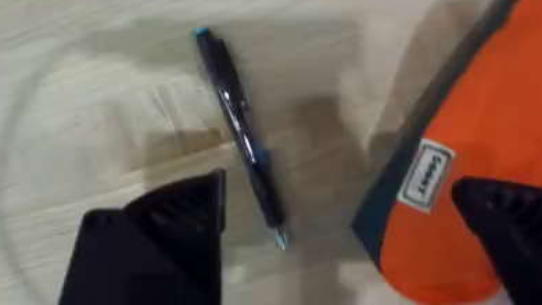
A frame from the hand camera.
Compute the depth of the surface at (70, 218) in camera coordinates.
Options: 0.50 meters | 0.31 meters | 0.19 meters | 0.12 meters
0.31 meters
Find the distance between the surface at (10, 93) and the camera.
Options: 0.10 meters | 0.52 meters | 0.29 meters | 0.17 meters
0.29 meters
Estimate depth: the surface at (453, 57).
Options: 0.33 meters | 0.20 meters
0.33 meters
